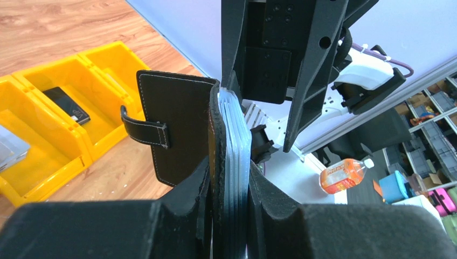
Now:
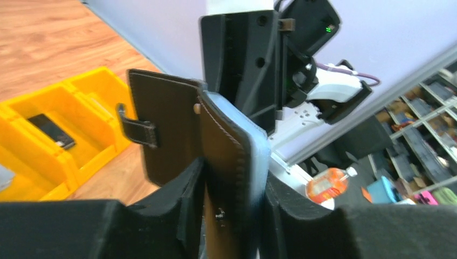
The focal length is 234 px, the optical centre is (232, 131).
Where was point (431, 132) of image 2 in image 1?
[453, 128]
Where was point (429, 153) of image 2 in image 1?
[449, 150]
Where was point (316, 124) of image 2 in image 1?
[339, 112]
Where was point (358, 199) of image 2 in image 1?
[368, 193]
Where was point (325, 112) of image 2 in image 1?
[349, 100]
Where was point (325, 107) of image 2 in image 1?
[351, 95]
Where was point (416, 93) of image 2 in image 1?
[440, 86]
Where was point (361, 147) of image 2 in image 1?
[376, 139]
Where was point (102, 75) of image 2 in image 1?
[118, 51]
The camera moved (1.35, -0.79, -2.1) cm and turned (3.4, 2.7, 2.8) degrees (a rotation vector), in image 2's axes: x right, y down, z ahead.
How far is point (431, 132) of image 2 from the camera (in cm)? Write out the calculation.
Match in image 1: (453, 128)
Lens distortion: small
With the camera's turn undone = (453, 128) rotated by (-3.4, -2.7, -2.8) degrees = (433, 132)
Disparity in x = 433 - 431 = 2 px, too small to triangulate
Estimated depth ≈ 422.8 cm
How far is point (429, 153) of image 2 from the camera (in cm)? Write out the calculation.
Match in image 1: (449, 150)
Lens distortion: small
With the camera's turn undone = (449, 150) rotated by (-3.4, -2.7, -2.8) degrees = (431, 153)
Disparity in x = 431 - 429 = 2 px, too small to triangulate
Estimated depth ≈ 399.1 cm
